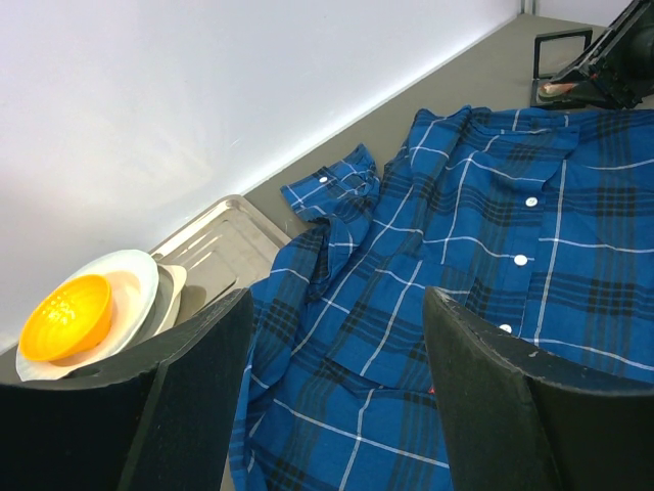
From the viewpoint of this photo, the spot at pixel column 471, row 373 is 0.095 metres away.
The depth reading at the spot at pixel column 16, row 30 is 0.446 metres.
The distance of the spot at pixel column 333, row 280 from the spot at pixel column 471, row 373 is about 0.383 metres.
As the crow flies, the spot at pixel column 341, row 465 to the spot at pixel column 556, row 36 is 0.606 metres.
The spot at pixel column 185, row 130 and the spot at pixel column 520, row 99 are 0.507 metres apart.
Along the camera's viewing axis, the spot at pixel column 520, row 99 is 0.600 metres out.
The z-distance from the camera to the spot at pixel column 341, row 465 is 0.348 metres.
